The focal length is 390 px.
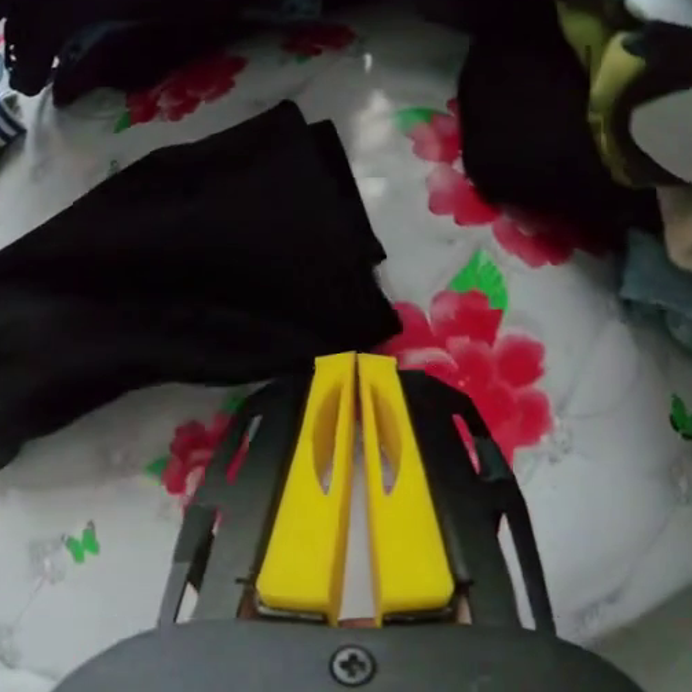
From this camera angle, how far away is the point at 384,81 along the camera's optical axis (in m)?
0.368

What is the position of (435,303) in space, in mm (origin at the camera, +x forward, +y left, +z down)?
(292, -68, -33)

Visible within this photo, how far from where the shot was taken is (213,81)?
1.294ft

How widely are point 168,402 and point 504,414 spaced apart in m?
0.258

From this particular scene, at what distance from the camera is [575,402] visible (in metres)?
0.261

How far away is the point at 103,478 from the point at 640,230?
470 millimetres

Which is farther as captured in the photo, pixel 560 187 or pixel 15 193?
pixel 15 193

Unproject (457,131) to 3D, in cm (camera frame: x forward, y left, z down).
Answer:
(34.0, -10.8, -20.9)

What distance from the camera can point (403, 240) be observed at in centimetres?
30.9

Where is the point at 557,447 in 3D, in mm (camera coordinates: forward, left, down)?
(254, -156, 72)

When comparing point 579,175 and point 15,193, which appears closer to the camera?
point 579,175

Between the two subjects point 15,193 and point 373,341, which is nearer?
point 373,341

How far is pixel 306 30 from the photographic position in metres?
0.411

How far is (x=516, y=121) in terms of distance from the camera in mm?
275

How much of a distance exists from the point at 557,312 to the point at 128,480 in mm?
370

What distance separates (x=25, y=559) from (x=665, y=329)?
617mm

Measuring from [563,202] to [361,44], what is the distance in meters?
0.316

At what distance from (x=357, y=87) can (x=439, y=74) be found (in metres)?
0.094

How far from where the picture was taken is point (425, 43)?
0.388m

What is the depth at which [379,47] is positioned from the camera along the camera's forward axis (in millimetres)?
389

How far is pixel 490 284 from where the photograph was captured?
0.293m
